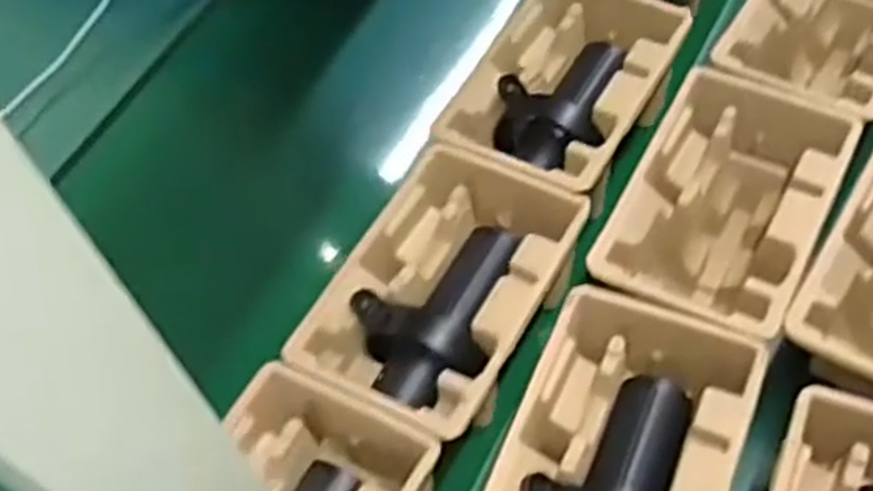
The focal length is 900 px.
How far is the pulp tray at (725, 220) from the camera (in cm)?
73.5
